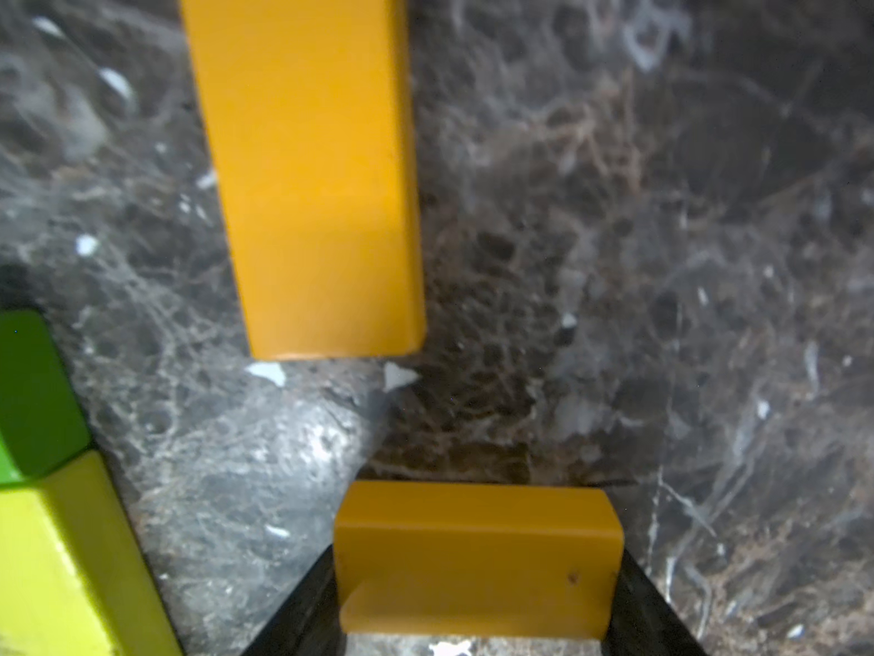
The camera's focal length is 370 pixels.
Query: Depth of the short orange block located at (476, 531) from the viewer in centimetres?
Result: 7.7 cm
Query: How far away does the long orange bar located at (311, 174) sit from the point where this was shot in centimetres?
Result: 5.7 cm
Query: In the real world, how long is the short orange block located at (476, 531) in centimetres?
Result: 6.0 cm
